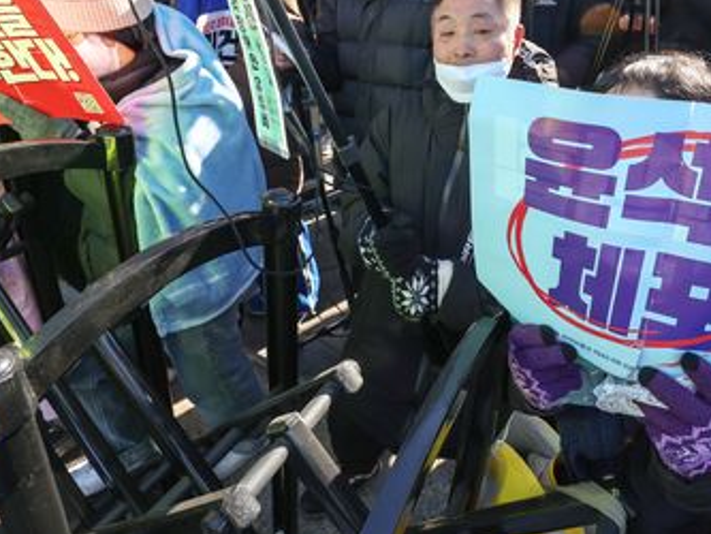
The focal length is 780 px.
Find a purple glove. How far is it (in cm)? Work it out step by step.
Position in the image: (692, 419)
Edges: (682, 357), (707, 473)
Span in the image = √((707 - 682)² + (473 - 357)²) = 119 px
True span ≈ 15.3 cm
Distance = focal length × true span / span in the image = 780 × 15.3 / 119 = 100.3 cm
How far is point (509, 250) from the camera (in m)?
1.085
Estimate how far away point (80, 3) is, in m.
1.567
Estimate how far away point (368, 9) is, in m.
2.218
